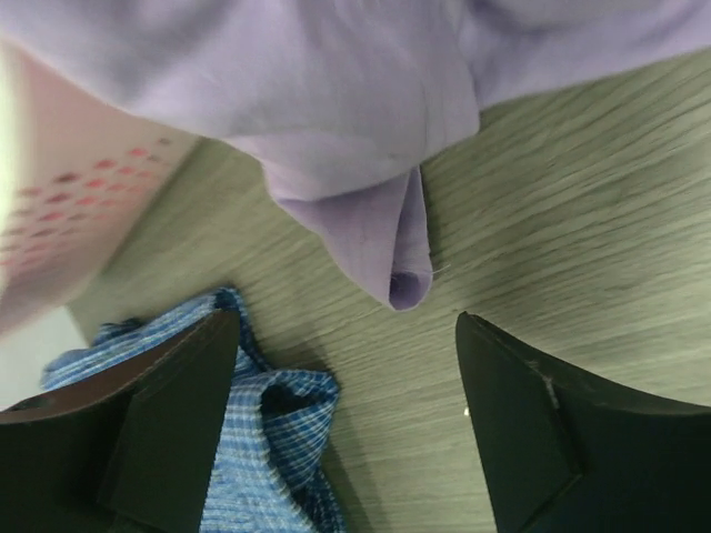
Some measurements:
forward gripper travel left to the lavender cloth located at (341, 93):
15 mm
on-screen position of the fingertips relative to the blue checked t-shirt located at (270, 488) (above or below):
Above
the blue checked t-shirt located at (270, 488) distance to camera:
179 mm
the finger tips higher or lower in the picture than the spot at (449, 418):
Higher
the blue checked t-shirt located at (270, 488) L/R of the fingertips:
Left
